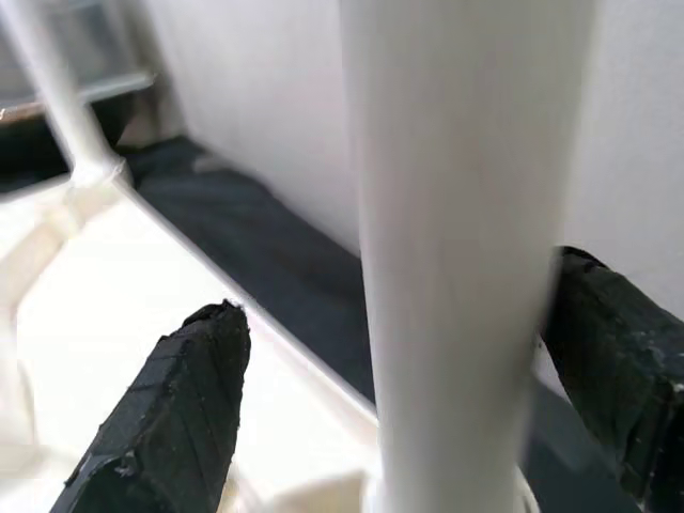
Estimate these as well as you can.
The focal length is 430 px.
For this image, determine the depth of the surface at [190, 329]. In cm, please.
roughly 8.4 cm
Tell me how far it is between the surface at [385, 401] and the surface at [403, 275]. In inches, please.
roughly 1.4 in
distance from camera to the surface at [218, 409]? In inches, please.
roughly 3.2 in
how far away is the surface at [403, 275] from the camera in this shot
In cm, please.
roughly 7.3 cm
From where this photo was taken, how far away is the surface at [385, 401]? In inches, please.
roughly 3.7 in
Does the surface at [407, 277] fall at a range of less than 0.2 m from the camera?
yes
